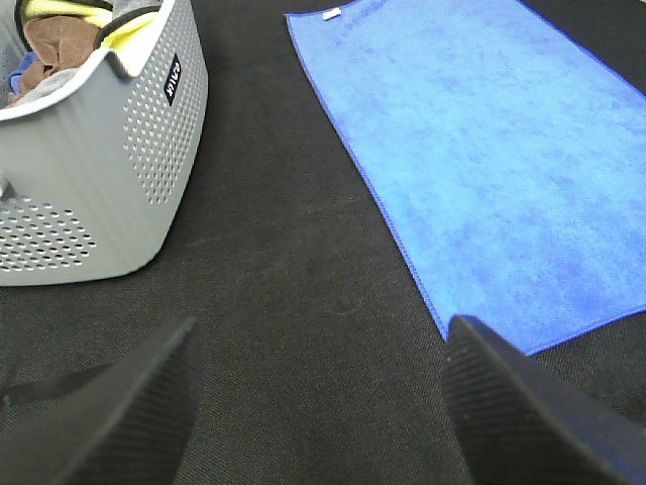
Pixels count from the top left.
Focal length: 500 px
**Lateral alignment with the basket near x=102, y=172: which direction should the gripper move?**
left

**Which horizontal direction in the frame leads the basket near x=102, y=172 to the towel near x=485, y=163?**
right

